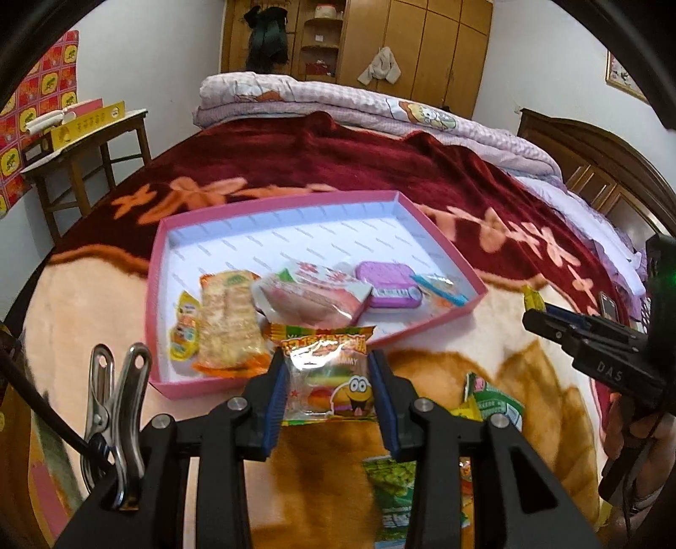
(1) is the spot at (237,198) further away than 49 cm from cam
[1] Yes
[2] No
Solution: [2]
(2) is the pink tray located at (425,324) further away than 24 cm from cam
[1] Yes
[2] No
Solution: [2]
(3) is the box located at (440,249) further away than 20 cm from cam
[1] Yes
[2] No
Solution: [1]
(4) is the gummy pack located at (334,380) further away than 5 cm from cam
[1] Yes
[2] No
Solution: [1]
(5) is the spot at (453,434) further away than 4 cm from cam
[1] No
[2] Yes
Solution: [2]
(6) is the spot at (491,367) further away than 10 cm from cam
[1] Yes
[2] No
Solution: [1]
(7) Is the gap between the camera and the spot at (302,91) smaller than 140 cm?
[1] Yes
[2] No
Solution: [1]
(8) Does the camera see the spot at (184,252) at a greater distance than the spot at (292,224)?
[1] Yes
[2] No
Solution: [2]
